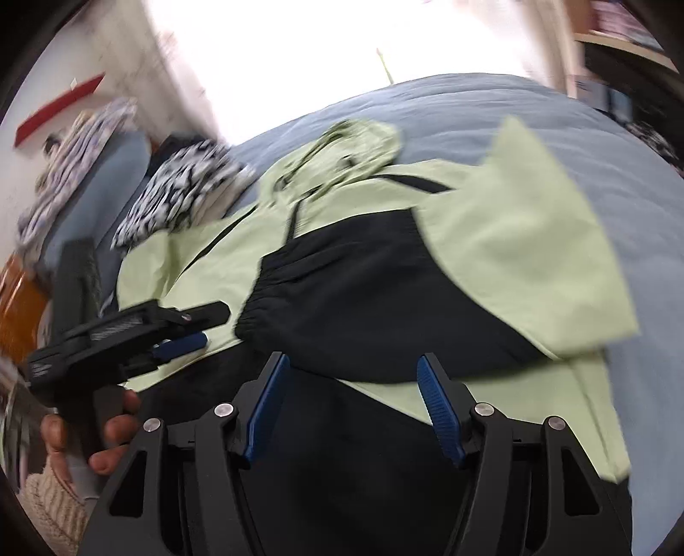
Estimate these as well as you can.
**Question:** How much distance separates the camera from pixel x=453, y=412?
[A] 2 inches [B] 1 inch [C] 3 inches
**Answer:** C

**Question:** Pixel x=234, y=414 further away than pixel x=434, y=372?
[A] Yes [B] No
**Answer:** B

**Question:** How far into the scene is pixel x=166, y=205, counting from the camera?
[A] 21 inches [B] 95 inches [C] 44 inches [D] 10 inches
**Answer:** A

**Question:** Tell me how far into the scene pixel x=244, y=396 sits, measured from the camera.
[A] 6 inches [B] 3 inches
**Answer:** B

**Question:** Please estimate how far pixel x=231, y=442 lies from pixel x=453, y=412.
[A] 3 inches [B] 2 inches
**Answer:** A

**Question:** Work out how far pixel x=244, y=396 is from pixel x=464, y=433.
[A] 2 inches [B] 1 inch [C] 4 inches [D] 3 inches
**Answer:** D

